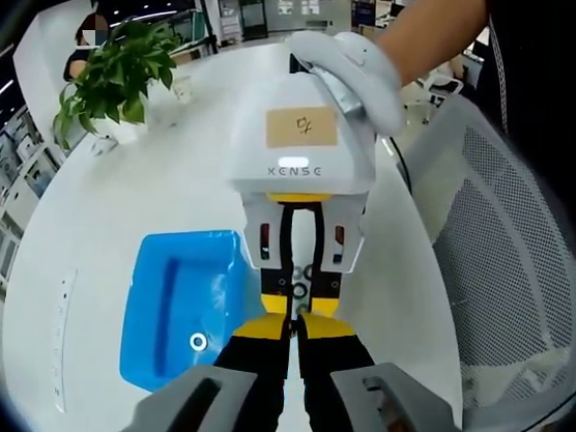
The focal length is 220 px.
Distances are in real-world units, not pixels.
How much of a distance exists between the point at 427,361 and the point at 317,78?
0.841 ft

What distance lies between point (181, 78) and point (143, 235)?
1.763 feet

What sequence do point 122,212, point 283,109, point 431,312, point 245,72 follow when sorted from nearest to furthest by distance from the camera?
1. point 283,109
2. point 431,312
3. point 122,212
4. point 245,72

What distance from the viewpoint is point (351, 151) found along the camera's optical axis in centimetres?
7.3

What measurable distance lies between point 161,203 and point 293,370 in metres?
0.309

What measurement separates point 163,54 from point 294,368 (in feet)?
2.016

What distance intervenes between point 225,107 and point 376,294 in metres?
0.546

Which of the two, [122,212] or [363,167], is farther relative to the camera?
[122,212]

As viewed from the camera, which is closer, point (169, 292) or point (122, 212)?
point (169, 292)

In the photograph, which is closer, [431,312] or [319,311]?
[319,311]

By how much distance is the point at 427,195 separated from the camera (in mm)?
292

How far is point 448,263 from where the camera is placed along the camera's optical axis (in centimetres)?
24.3

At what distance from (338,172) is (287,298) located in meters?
0.116

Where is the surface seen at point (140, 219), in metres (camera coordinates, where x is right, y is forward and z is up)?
(-0.245, 0.302, -0.005)

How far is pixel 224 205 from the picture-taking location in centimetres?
30.2

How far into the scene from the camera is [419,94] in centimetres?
186.5

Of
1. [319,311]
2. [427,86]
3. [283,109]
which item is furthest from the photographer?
[427,86]

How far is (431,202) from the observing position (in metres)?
0.285

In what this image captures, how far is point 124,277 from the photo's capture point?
9.45 inches

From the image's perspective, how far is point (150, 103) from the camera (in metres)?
0.677

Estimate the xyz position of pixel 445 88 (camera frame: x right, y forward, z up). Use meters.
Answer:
(1.465, 1.373, 1.190)

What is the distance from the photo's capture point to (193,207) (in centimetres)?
30.5

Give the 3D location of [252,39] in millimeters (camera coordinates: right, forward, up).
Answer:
(-936, 4166, 4469)
